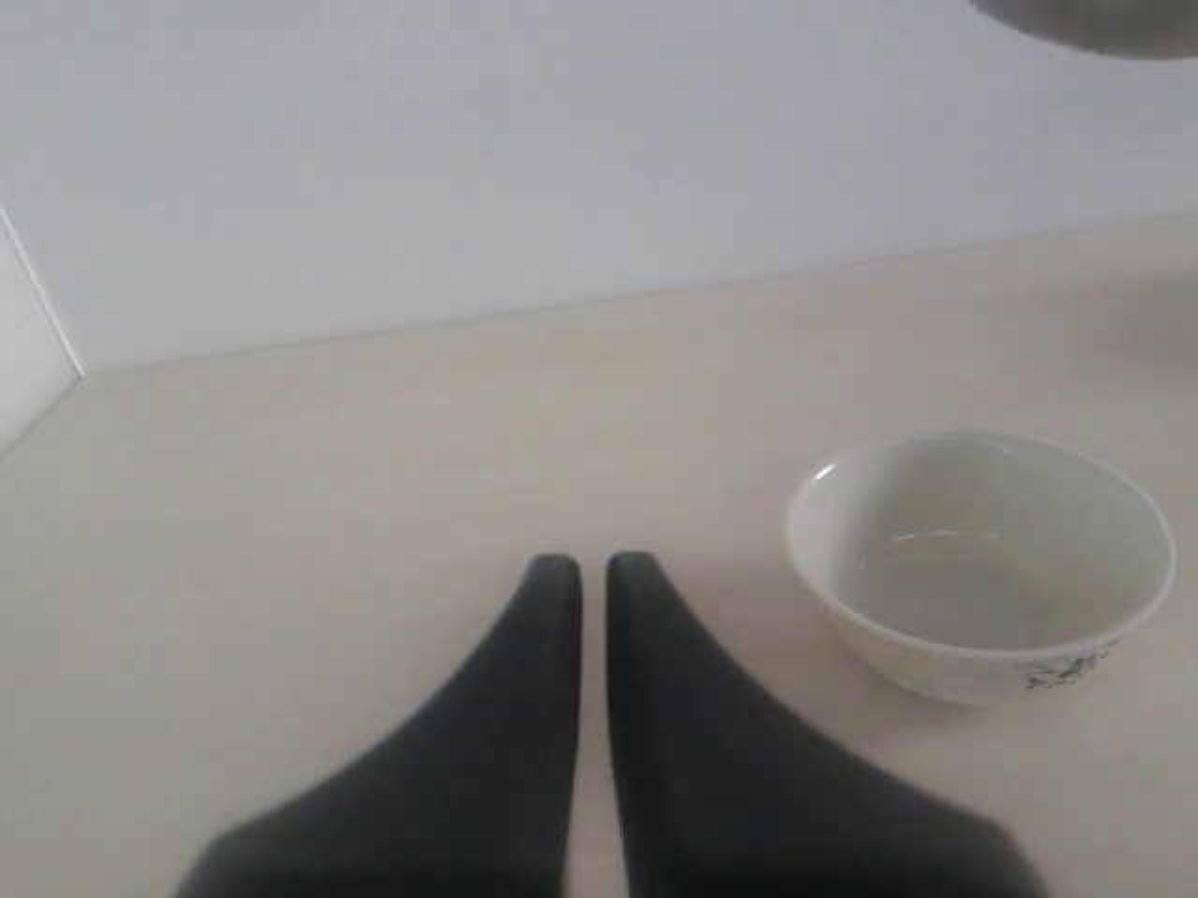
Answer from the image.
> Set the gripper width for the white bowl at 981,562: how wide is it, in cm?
12 centimeters
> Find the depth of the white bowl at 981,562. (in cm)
37 centimeters
